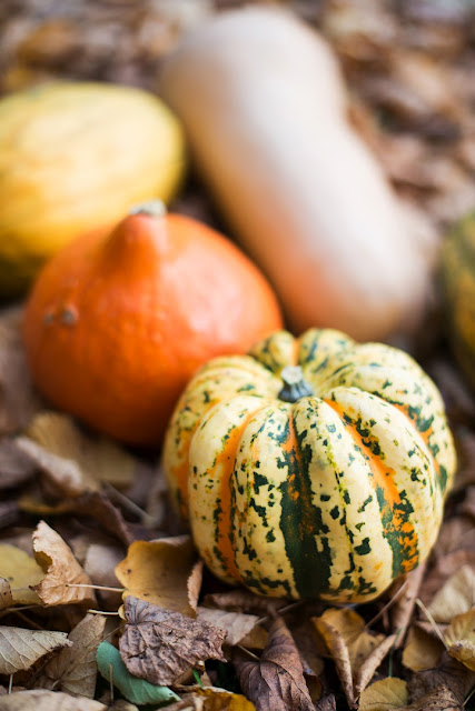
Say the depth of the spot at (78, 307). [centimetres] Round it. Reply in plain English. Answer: The estimated depth of the spot at (78, 307) from the camera is 46 cm.
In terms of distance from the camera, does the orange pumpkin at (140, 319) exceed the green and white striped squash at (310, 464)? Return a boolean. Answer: True
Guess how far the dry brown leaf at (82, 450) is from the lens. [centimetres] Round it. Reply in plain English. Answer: The estimated depth of the dry brown leaf at (82, 450) from the camera is 47 cm.
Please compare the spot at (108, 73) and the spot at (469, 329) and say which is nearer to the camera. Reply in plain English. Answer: Of the spot at (108, 73) and the spot at (469, 329), nearest the camera position is the spot at (469, 329).
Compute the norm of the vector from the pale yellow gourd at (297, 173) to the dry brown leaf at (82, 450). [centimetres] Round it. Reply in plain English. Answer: The distance separating the pale yellow gourd at (297, 173) and the dry brown leaf at (82, 450) is roughly 21 cm.
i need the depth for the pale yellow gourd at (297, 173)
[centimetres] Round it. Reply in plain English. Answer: The distance from the camera to the pale yellow gourd at (297, 173) is 53 cm.
